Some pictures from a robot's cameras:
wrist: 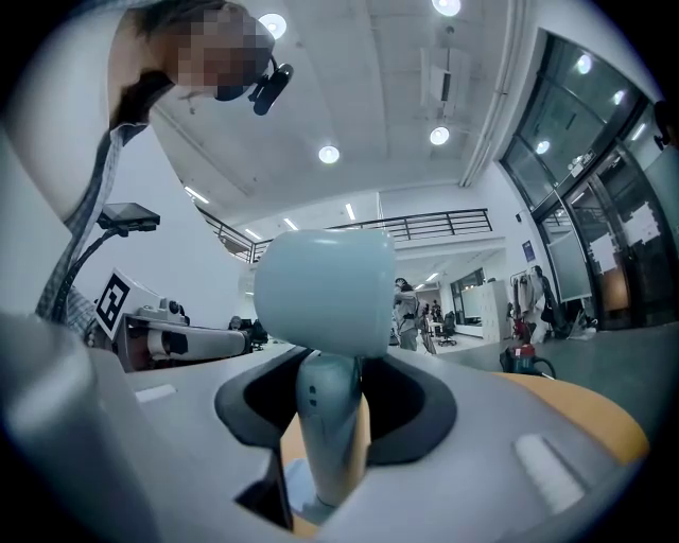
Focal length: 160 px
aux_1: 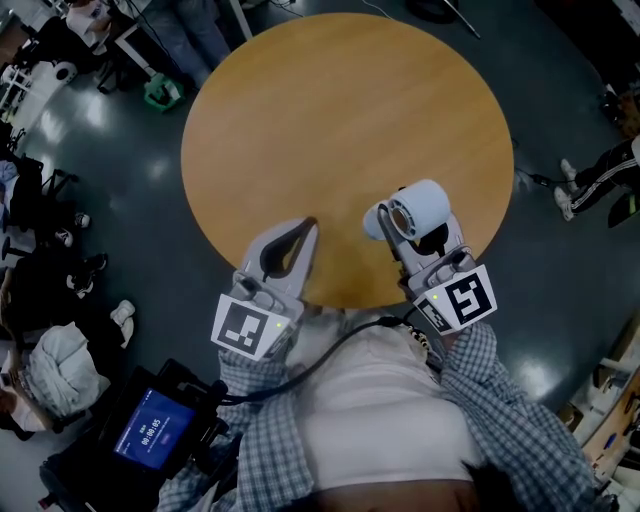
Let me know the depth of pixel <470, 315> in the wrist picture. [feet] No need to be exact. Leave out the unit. 13
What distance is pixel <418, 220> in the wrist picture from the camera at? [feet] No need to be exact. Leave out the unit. 11
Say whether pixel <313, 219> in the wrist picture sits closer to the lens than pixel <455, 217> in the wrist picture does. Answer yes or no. no
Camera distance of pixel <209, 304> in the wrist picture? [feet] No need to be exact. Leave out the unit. 5
